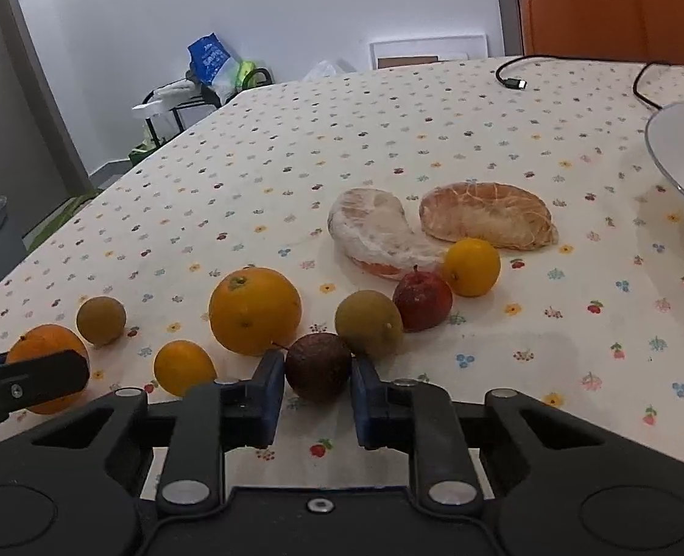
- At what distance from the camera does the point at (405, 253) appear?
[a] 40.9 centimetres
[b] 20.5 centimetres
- b
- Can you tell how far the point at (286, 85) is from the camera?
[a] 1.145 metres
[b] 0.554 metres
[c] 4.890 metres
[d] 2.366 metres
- b
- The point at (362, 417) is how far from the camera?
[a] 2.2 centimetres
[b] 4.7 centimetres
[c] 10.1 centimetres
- c
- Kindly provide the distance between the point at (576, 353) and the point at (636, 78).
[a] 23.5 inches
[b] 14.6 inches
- b
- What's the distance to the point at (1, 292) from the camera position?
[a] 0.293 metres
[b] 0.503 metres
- a
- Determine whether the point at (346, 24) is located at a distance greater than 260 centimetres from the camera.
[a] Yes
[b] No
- b
